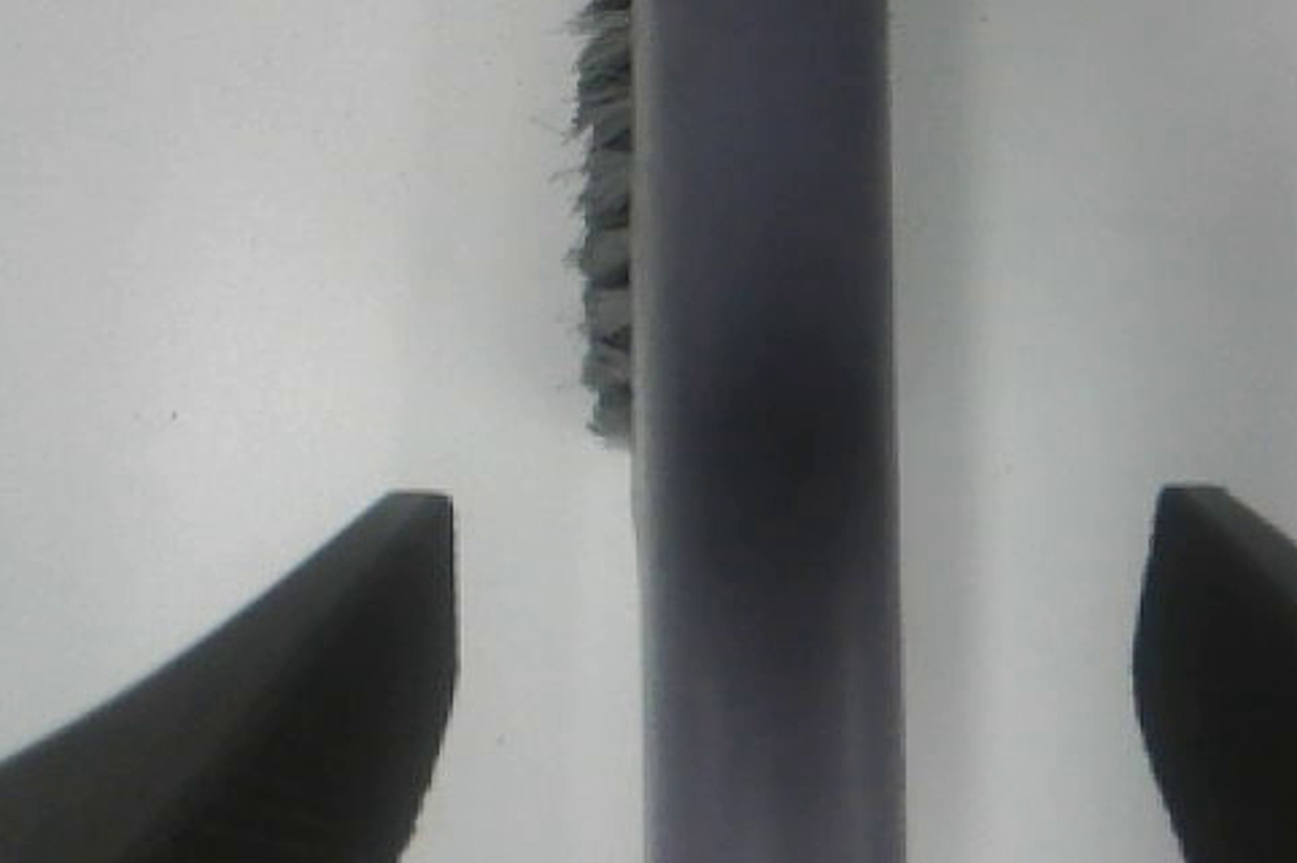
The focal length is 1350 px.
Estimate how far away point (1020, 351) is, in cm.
27.1
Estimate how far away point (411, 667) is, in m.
0.104
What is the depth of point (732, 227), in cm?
14.5
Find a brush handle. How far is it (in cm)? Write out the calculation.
Location: (761, 362)
Edge pixels: (633, 283), (889, 278)
Size in the image = √((889 − 633)² + (283 − 278)²) = 256 px
Real size ≈ 2.9 cm
Depth = focal length × real size / size in the image = 1350 × 2.9 / 256 = 15.3 cm
